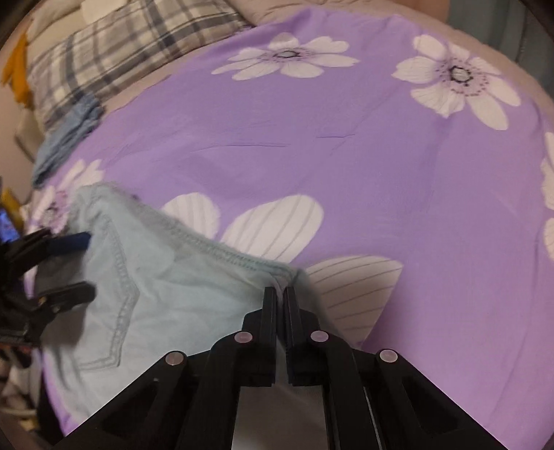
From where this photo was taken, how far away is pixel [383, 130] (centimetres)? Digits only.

20.4

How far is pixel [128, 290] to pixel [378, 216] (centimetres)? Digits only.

18.9

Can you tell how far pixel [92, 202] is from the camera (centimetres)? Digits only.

15.5

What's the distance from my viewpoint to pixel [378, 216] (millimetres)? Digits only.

155

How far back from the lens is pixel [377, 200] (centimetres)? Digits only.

16.2

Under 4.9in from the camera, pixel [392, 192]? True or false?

false

